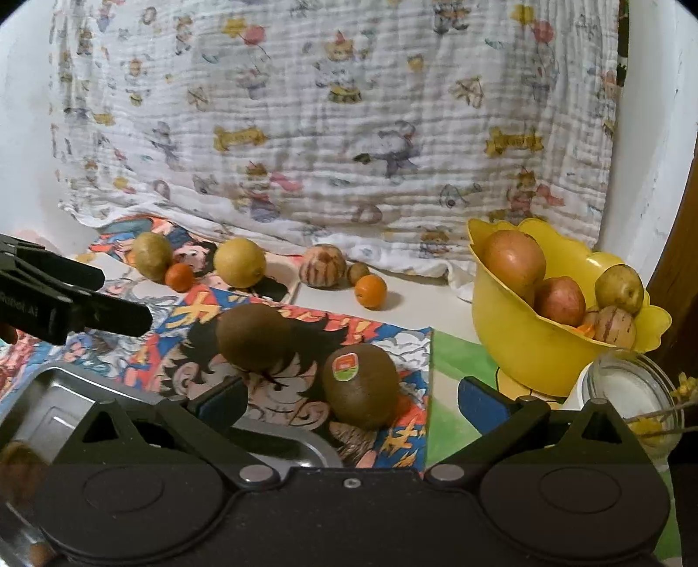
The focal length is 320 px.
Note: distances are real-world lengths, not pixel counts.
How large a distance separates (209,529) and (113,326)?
0.150 m

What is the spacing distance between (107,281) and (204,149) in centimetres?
21.1

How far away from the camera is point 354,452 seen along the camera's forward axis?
20.9cm

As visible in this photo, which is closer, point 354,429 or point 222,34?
point 354,429

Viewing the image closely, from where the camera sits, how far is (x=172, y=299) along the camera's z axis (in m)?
0.328

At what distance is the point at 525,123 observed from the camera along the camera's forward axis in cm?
26.8

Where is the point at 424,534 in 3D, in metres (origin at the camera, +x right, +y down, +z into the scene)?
(0.011, 0.036, 0.040)

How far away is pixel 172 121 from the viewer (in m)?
0.337

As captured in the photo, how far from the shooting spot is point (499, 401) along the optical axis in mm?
97

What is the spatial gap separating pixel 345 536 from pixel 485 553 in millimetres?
22

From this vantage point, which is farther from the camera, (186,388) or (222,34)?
(222,34)

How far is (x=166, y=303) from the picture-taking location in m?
0.320

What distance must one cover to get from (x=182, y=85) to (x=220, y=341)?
32.8 centimetres

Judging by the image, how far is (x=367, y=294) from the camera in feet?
1.098

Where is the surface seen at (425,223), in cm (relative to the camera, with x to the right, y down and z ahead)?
(8.4, -9.0, 36.6)

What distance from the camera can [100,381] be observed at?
0.692 feet
